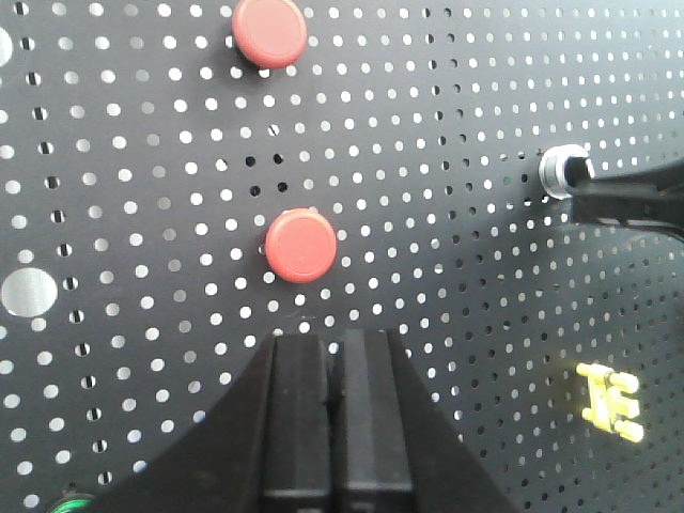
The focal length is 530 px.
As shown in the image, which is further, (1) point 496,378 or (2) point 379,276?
(1) point 496,378

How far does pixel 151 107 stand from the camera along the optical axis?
262mm

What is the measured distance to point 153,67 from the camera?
0.26 m

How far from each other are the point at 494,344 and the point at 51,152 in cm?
28.5

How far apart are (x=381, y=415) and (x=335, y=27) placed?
26.4 cm

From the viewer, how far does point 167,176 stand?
26.5 cm

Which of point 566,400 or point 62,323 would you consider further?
point 566,400

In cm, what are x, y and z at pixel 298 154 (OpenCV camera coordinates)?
(-1.8, -4.4, 29.4)

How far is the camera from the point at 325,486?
73 millimetres

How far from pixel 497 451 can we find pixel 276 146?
25.0 centimetres

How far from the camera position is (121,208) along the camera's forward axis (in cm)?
25.7

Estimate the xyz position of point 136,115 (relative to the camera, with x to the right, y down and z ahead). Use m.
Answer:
(-0.095, -0.057, 0.259)

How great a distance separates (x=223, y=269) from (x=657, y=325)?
1.164ft

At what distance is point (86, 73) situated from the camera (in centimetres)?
25.1

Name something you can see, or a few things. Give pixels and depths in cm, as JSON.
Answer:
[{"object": "round red plastic button", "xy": [300, 244], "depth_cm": 27.3}, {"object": "black perforated metal pegboard", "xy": [449, 96], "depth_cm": 33.6}]

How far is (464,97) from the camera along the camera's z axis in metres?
0.34

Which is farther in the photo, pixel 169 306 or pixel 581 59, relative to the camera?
pixel 581 59

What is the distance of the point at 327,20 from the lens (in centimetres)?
30.0
